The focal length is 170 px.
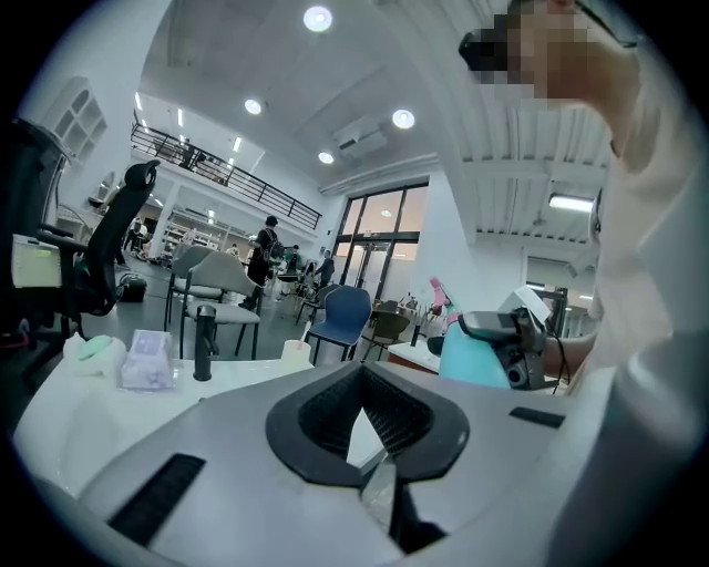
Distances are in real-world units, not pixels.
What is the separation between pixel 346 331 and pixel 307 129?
6.160 meters

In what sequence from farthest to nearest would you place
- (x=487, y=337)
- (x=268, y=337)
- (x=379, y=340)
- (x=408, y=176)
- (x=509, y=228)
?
(x=408, y=176) > (x=509, y=228) > (x=268, y=337) > (x=379, y=340) > (x=487, y=337)

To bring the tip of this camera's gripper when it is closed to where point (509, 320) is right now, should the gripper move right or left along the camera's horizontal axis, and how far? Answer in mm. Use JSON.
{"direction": "right", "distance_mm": 174}

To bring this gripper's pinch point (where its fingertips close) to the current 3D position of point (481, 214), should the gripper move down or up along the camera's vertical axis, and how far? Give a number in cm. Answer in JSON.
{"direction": "up", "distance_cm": 122.0}

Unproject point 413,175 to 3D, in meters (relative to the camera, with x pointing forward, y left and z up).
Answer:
(4.249, -1.596, 3.075)

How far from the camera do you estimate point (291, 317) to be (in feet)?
9.647

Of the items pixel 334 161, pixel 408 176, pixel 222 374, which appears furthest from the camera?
pixel 334 161

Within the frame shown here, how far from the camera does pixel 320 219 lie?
21.942ft

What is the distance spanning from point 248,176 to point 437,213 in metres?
6.007

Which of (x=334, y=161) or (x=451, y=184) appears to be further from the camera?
(x=334, y=161)

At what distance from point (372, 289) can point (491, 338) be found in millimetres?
4697

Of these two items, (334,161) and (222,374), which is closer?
(222,374)

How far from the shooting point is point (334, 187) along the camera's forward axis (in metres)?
6.091

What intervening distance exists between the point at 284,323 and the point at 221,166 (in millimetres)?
5508

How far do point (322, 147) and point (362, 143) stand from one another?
1655 mm

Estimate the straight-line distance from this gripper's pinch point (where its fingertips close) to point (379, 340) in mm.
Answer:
1580

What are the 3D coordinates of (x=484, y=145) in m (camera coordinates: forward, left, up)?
(1.212, -1.327, 1.435)

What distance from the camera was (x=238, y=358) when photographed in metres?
1.126

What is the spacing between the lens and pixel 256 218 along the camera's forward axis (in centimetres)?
496.8

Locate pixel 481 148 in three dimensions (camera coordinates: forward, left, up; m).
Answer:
(1.274, -1.325, 1.436)

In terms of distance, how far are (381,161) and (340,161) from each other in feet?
5.188

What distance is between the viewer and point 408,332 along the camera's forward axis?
3.253 metres

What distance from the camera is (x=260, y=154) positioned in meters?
4.796

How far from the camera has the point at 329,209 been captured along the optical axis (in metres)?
6.507

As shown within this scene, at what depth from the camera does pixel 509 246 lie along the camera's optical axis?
8.483 ft

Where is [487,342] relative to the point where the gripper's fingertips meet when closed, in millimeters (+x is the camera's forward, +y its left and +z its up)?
(46, -138, -16)
